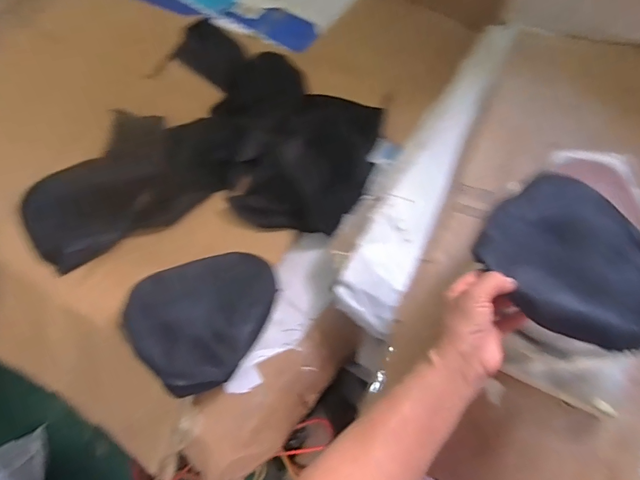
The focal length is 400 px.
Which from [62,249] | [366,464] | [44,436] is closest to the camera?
[366,464]

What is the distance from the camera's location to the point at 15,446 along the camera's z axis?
4.316 feet

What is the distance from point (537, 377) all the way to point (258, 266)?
0.528m

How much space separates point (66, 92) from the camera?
3.546ft

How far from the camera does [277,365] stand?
773 mm

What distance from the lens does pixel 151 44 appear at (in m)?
1.125

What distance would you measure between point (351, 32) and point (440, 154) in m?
0.516

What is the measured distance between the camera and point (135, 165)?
92.0cm

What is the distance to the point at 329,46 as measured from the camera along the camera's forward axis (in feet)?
3.544

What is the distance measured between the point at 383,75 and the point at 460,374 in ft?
3.046

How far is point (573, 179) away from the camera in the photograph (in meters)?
0.573

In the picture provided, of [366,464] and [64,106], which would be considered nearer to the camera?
[366,464]

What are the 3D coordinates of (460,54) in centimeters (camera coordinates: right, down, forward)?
(35.2, -46.3, 98.5)

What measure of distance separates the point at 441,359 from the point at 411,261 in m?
0.360

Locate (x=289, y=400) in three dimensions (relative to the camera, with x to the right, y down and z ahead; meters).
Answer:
(-0.056, 0.306, 0.768)

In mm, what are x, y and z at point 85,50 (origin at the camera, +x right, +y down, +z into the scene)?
(-640, -520, 1131)

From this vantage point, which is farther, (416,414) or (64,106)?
(64,106)

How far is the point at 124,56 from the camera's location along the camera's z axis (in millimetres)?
1121

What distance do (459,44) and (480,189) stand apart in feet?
1.628

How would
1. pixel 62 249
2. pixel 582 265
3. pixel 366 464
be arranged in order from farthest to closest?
pixel 62 249
pixel 582 265
pixel 366 464

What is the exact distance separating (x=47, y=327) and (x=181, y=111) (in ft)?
1.789

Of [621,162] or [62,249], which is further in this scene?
[62,249]

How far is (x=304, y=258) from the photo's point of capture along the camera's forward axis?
0.828m
